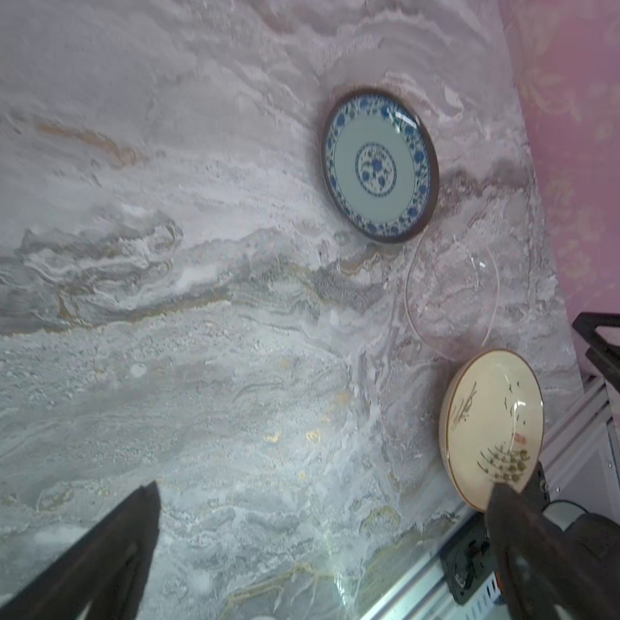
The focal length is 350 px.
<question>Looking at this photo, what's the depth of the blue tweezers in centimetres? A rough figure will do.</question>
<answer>Not in the image.</answer>
<question>At which pixel can you see the blue-patterned plate, and how far away, in centimetres?</question>
<answer>[379, 167], 38 cm</answer>
